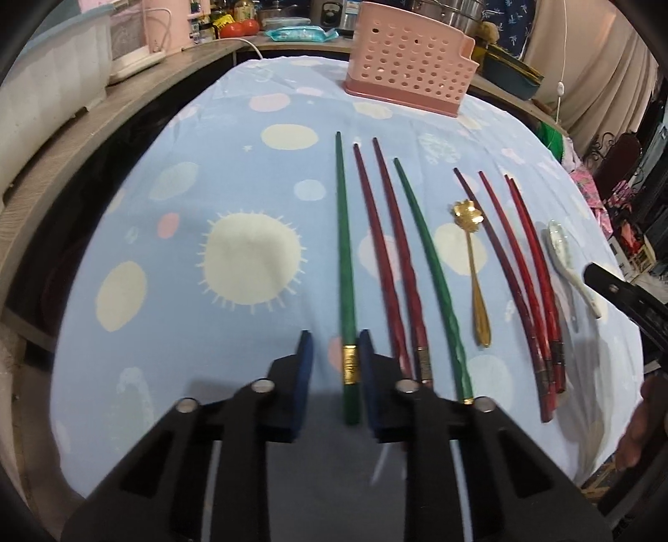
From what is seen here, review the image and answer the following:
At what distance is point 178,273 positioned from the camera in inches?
5.26

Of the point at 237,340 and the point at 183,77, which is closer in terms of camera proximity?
the point at 237,340

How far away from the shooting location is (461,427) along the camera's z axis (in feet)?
0.205

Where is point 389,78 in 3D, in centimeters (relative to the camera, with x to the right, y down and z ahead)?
(7.5, -26.3, 27.3)

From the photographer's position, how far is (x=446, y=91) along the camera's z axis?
0.287m

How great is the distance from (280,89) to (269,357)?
32.8 cm

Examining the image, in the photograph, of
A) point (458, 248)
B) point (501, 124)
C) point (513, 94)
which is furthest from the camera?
point (513, 94)

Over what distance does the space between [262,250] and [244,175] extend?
7.4 centimetres

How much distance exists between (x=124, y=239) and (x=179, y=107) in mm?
294

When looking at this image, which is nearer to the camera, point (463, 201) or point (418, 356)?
point (418, 356)

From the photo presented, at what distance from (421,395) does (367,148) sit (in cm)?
21.3

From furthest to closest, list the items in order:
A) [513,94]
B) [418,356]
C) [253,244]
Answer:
[513,94], [253,244], [418,356]

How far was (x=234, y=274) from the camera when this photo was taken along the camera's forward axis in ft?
0.455

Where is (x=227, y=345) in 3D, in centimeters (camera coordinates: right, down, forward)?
(-5.5, 3.8, 11.9)

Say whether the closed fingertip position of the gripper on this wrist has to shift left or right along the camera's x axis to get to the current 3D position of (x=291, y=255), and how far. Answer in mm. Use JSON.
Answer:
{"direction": "left", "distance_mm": 25}

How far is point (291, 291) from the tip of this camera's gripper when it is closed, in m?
0.034

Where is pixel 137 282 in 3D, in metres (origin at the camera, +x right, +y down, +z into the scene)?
(-0.124, 0.008, 0.127)

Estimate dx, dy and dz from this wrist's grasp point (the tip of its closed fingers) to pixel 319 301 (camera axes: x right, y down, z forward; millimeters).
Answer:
(-8, -18, 7)

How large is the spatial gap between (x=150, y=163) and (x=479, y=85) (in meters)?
0.803

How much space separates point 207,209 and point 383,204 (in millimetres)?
127

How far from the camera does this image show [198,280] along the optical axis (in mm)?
134

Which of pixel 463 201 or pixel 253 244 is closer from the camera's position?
pixel 253 244

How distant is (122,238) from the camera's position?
0.140m

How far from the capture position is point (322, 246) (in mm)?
156

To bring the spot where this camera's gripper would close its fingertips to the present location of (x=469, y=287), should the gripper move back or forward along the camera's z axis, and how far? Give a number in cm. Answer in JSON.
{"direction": "forward", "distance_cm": 2.5}

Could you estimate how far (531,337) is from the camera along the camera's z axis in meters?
0.138

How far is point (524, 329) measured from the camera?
14.3 cm
